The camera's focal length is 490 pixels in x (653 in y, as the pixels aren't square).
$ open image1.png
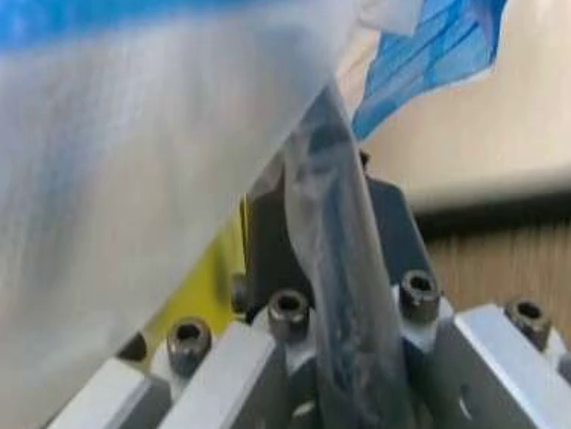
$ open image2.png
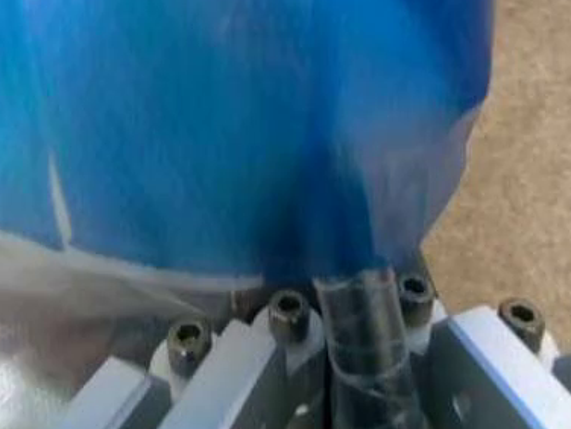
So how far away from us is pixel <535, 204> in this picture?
Roughly 15.0 in

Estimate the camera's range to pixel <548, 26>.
Roughly 16.3 in

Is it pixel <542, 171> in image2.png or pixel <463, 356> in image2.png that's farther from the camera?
Pixel <542, 171> in image2.png

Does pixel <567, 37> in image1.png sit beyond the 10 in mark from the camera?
Yes

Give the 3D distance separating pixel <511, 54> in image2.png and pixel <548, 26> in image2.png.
Roughly 1.5 in

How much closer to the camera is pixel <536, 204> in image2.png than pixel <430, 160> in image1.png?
3.3 in

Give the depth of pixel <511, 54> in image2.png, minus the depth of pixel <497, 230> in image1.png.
-2.9 in

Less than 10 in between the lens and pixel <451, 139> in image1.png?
No

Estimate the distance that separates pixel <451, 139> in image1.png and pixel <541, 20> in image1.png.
Roughly 4.1 in

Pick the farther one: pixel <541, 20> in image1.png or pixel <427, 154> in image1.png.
Pixel <427, 154> in image1.png

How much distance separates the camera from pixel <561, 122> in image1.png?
Roughly 16.2 in

